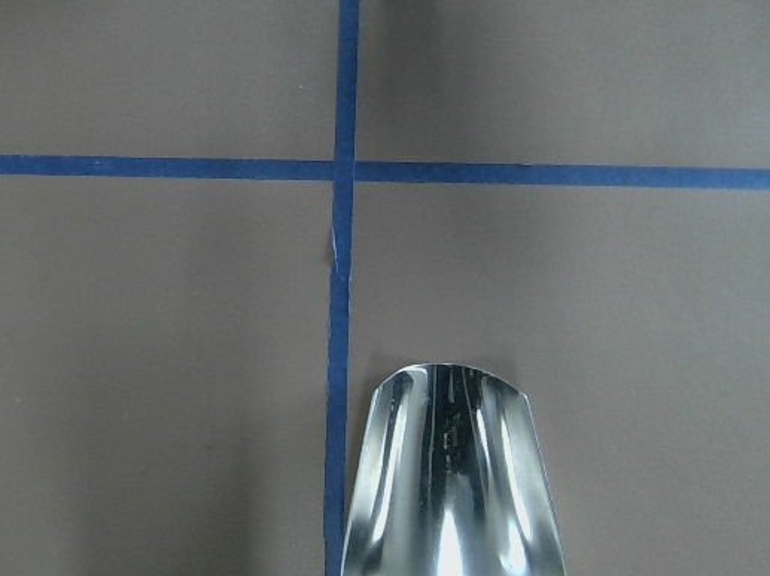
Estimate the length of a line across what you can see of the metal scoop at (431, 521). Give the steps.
Actual span ≈ 9.6 cm
Edges: (347, 521), (556, 521)
Span in the image = 556 - 347 = 209 px
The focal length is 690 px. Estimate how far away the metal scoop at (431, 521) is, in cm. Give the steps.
Depth = focal length * actual span / span in the image = 690 * 9.6 / 209 = 31.7 cm
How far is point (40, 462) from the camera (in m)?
0.338
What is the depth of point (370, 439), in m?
0.328
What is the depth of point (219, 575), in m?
0.335
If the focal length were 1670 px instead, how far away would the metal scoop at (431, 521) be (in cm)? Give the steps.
Depth = focal length * actual span / span in the image = 1670 * 9.6 / 209 = 76.7 cm
